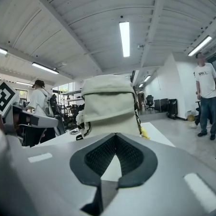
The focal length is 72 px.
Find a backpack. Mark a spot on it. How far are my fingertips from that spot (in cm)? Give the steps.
Where the fingertips would meet: pixel (112, 131), depth ≈ 10.7 cm
Backpack: pixel (107, 103), depth ≈ 32.6 cm
Forward = object depth - fingertip depth = 32.6 - 10.7 = 21.9 cm
Right of the fingertips ≈ -3.6 cm
Down from the fingertips ≈ -2.9 cm
Straight-line distance = √(forward² + right² + down²) = √(21.9² + (-3.6)² + (-2.9)²) = 22.4 cm
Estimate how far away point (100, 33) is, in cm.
150.6
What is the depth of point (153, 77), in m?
4.30
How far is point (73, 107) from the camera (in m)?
2.70
